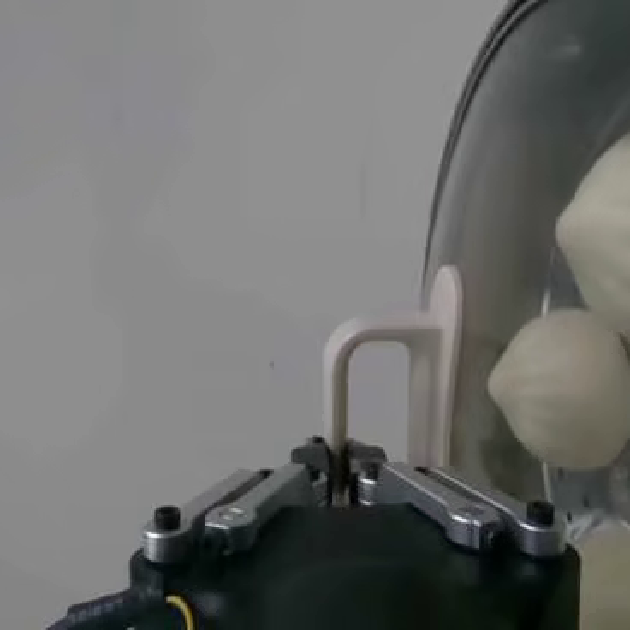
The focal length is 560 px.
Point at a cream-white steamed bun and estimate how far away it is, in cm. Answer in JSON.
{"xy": [562, 375], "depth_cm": 24.7}
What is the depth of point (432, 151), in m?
0.49
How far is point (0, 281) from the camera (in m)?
0.52
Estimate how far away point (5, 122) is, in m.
0.48
